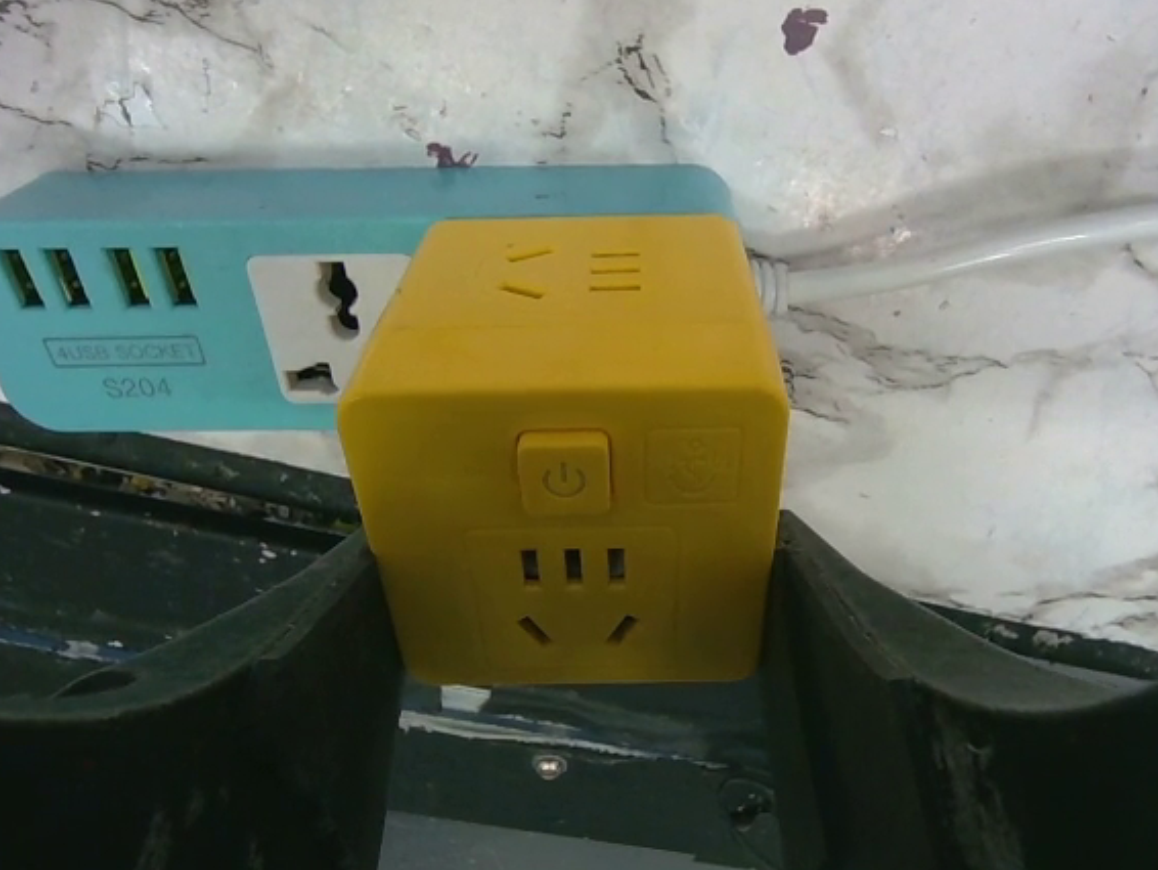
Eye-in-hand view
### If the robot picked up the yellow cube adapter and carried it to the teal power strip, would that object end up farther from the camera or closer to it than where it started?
Farther.

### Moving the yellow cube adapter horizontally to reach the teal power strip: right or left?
Left.

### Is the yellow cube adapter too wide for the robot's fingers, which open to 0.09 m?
No.

